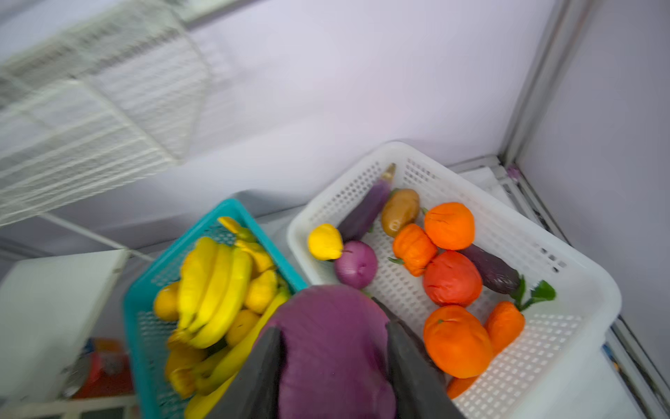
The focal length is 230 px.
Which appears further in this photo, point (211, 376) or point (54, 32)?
point (211, 376)

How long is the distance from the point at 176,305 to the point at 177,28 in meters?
0.412

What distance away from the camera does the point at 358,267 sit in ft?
1.217

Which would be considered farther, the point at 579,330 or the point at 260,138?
the point at 260,138

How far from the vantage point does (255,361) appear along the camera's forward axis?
0.237 ft

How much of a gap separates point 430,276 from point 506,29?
1.090ft

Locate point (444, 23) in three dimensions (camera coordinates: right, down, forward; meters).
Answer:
(0.148, -0.217, 0.304)

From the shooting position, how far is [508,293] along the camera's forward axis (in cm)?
32.8

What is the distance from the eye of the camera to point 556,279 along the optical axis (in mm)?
293

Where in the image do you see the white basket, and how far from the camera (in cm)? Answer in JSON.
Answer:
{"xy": [580, 290], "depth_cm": 25.9}

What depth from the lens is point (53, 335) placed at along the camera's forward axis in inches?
13.79

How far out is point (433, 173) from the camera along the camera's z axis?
1.254 feet

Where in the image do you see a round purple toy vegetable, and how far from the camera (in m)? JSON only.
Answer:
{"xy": [330, 362], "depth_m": 0.073}

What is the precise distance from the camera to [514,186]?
0.448 meters

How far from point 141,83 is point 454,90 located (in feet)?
1.501

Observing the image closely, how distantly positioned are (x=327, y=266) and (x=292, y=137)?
0.721 feet

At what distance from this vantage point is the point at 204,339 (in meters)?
0.331

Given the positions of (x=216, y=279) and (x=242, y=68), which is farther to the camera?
(x=216, y=279)

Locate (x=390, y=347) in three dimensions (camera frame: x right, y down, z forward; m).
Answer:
(0.021, 0.049, 0.084)

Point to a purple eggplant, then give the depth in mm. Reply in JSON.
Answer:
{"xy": [365, 210], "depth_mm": 433}
